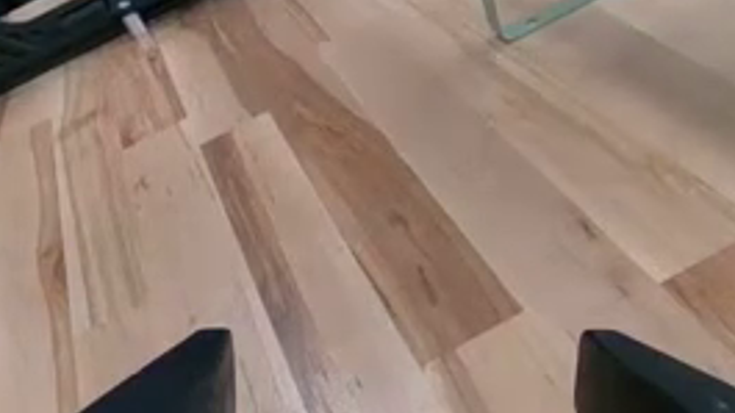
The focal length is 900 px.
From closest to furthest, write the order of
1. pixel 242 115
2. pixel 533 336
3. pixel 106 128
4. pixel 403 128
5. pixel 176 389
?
pixel 176 389 < pixel 533 336 < pixel 403 128 < pixel 242 115 < pixel 106 128

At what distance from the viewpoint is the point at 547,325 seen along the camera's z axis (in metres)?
0.33

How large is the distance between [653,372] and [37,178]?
0.53 meters

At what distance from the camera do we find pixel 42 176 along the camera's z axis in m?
0.56

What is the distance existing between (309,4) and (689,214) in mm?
347

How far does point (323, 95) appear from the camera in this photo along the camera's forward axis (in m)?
0.51

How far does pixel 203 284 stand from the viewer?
0.41 meters

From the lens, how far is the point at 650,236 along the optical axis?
34.2 cm

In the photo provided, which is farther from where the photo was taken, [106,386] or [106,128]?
[106,128]

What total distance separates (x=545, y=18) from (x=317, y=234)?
183 mm

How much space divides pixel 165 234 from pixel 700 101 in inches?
10.33

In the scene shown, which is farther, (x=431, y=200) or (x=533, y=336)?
(x=431, y=200)

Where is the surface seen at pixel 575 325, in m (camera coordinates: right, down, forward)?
(0.073, 0.042, 0.322)

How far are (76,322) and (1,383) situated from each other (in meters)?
0.04

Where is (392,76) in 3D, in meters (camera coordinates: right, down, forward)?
(0.013, -0.073, 0.502)

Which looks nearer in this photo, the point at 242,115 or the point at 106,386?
the point at 106,386

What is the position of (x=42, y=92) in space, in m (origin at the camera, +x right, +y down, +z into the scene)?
(-0.245, -0.086, 0.666)

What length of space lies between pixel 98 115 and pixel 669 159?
0.38 meters

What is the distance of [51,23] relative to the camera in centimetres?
70.7

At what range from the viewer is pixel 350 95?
502 mm

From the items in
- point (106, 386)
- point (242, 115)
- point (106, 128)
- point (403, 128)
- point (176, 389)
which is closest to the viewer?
point (176, 389)

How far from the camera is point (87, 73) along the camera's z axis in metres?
0.66

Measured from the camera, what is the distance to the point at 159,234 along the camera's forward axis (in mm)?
459
